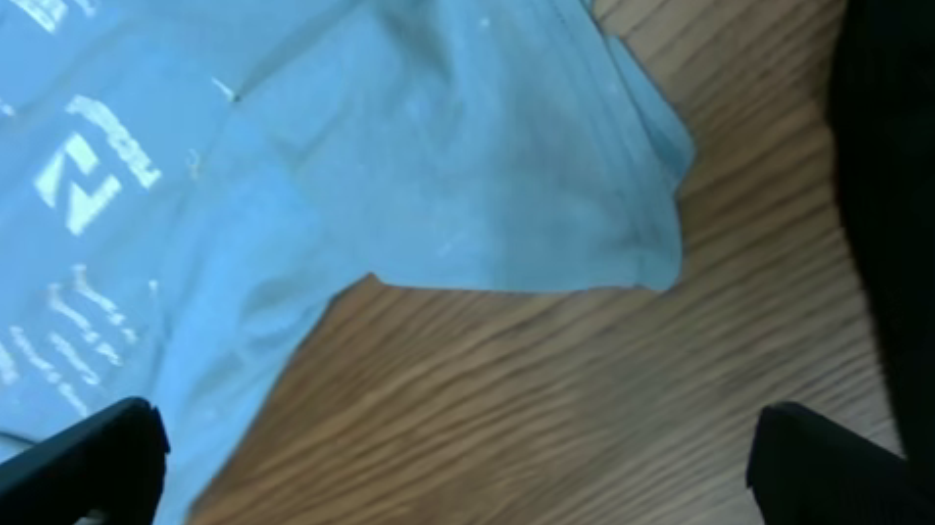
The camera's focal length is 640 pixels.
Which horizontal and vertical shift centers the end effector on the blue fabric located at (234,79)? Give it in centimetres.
10.0cm to the left, then 0.4cm up.
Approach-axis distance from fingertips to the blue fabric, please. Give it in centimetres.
Approx. 20.5cm.
